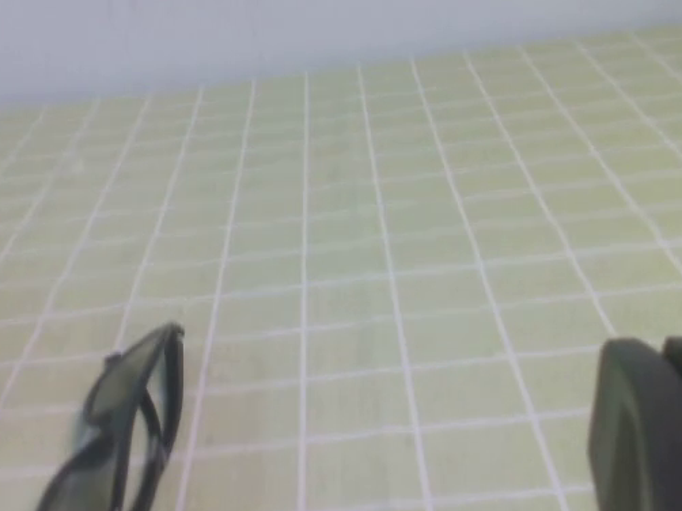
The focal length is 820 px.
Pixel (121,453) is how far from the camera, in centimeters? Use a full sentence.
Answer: The range from the camera to pixel (121,453) is 33.4 cm.
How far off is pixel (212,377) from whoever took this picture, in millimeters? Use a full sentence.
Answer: Seen from the camera, pixel (212,377) lies at a depth of 409 mm.
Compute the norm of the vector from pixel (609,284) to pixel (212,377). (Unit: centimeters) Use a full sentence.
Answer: Pixel (609,284) and pixel (212,377) sit about 21.0 cm from each other.
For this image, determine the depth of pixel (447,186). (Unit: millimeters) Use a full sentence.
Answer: From the viewpoint of this photo, pixel (447,186) is 544 mm away.
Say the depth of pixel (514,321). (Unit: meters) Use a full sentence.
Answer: The depth of pixel (514,321) is 0.416 m.
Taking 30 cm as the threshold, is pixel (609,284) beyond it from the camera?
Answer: Yes.
